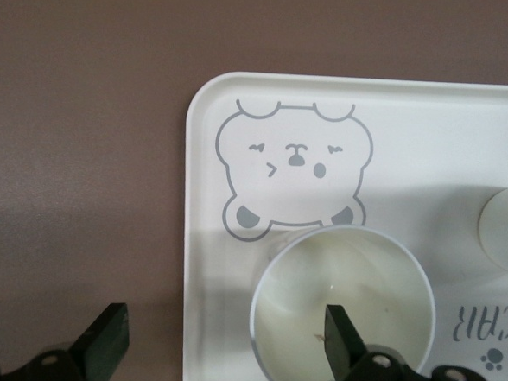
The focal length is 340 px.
**Question:** Which of the gripper's sides, right or left, faces the cup near (x=500, y=214) from the wrist camera's view?
**Answer:** right

**Question:** If I rotate the picture 270 degrees clockwise, is the gripper above or below the cup near (x=500, y=214)?
**Answer:** below

